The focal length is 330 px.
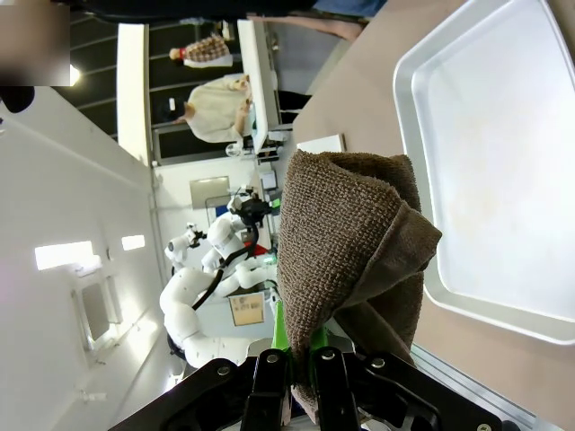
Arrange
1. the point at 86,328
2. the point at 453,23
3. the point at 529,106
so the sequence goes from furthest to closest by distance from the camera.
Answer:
the point at 86,328 > the point at 453,23 > the point at 529,106

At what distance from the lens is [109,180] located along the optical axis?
369.4 centimetres

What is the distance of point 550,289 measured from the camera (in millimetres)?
252

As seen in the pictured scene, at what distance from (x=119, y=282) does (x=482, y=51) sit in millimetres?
3995

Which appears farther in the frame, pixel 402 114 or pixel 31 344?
pixel 31 344

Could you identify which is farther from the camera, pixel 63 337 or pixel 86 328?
pixel 86 328

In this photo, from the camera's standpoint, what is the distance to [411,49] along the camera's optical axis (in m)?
0.424

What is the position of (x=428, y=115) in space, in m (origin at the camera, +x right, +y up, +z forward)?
(0.199, 0.153, 0.421)

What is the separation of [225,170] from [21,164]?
424.4 cm

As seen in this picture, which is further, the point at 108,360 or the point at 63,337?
the point at 108,360

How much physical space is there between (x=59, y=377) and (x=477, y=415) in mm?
2618

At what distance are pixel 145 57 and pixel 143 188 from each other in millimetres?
2605

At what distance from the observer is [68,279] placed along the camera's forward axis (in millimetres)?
2307

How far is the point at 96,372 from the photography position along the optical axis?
91.99 inches

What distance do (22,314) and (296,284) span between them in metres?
2.301

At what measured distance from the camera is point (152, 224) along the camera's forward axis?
5.552 meters

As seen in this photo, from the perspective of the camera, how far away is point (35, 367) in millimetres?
1515

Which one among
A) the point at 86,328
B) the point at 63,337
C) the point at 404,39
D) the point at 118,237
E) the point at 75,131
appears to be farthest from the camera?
the point at 118,237

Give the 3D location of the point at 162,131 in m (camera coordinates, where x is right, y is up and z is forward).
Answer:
(-2.362, 1.714, 5.709)

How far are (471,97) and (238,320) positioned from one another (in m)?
3.284

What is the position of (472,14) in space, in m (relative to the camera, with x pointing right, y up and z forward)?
(0.204, 0.231, 0.270)

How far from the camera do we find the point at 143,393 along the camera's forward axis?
10.606 ft

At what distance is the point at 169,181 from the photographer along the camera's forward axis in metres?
5.778
